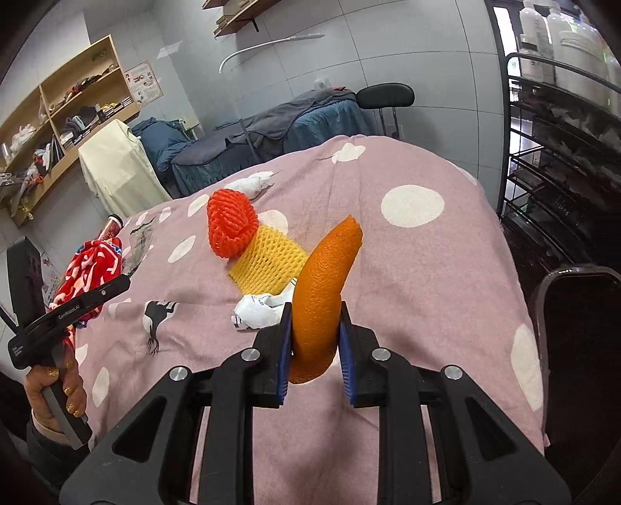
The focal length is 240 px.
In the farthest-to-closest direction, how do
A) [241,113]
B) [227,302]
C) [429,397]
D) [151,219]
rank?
[241,113] > [151,219] > [227,302] > [429,397]

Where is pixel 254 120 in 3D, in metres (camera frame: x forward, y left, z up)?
(0.979, 0.286, 0.614)

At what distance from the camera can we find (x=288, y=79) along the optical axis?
1.335 meters

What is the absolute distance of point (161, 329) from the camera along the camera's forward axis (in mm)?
220

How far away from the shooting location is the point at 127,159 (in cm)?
112.9

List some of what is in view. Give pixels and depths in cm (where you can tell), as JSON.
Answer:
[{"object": "crumpled white paper", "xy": [257, 308], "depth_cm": 22.1}, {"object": "yellow foam net", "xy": [268, 260]}, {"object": "orange-red foam net", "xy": [230, 223]}, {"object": "curved orange peel", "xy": [324, 287], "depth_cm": 10.1}]

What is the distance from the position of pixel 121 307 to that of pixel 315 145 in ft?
2.871

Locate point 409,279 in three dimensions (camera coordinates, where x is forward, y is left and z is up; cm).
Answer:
(17.9, -7.5, -2.3)

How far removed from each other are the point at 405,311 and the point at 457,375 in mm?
101

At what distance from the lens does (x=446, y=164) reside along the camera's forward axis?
0.943ft

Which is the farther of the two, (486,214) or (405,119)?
(405,119)

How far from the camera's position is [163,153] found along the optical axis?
1804 millimetres

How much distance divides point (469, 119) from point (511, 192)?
1.809ft

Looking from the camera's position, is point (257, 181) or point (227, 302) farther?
point (257, 181)

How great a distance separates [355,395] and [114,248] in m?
0.736

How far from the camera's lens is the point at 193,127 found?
236.1cm

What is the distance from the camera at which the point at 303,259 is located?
0.851ft

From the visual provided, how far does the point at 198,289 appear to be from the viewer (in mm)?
277
